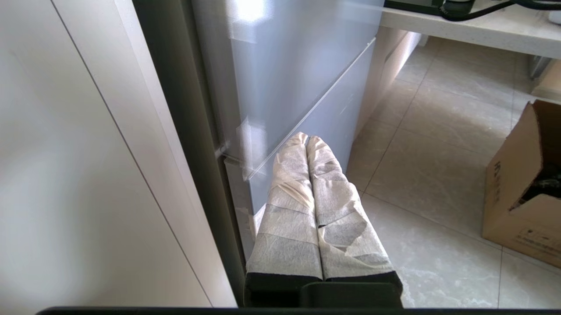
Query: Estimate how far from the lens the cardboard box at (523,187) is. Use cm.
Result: 103.3
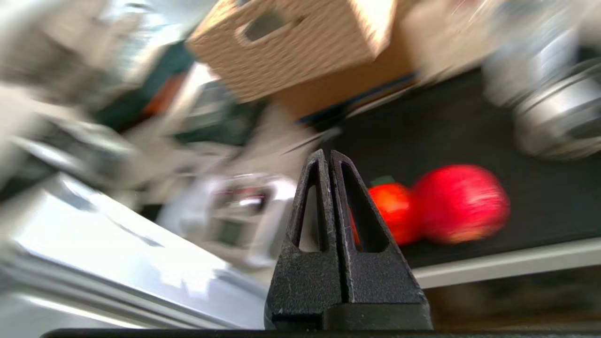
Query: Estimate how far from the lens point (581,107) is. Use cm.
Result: 32.3
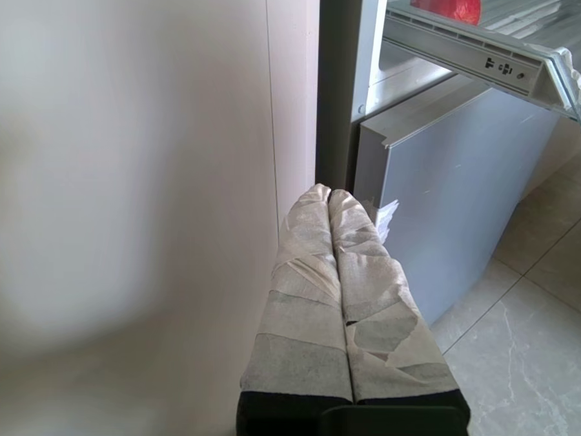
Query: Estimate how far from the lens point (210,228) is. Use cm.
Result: 49.3
